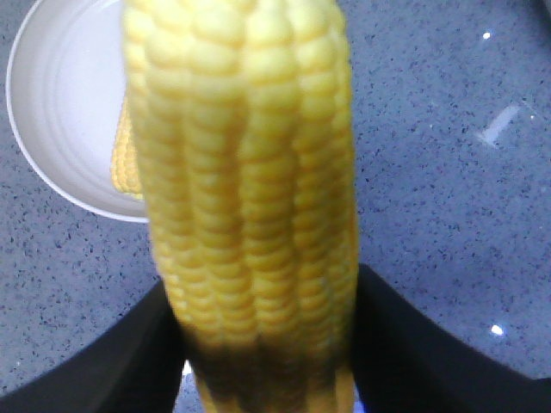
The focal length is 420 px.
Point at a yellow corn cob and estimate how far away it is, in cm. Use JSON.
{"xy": [239, 82], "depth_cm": 6.6}
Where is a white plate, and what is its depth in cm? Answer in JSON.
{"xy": [65, 73], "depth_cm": 28.8}
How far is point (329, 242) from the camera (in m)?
0.084
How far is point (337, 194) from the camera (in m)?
0.080
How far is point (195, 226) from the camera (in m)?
0.078
